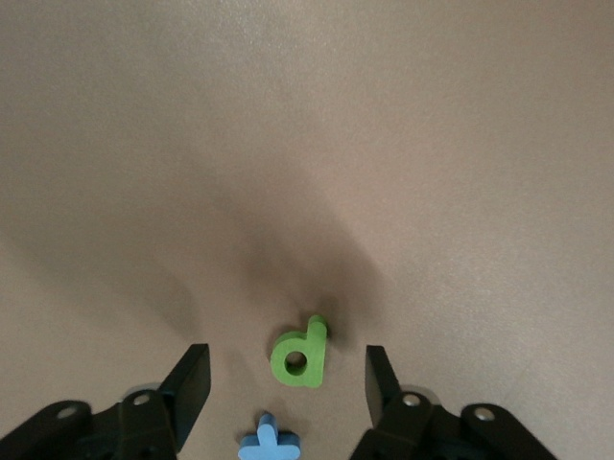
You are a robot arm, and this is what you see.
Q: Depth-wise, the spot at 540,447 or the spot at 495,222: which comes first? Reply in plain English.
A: Between the spot at 540,447 and the spot at 495,222, the one that comes first in depth is the spot at 540,447.
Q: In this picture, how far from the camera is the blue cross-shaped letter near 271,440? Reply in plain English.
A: Looking through the camera, the blue cross-shaped letter near 271,440 is about 17.6 cm away.
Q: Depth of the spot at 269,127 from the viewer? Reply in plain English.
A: In this image, the depth of the spot at 269,127 is roughly 16.0 cm.
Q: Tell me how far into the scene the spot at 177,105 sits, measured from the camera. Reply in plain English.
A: From the viewpoint of this photo, the spot at 177,105 is 16.0 cm away.
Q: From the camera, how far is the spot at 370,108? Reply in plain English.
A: The spot at 370,108 is at a depth of 15.7 cm.
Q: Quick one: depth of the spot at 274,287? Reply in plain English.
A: The distance from the camera to the spot at 274,287 is 17.2 cm.
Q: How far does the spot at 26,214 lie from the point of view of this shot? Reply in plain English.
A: The spot at 26,214 lies at roughly 17.0 cm from the camera.
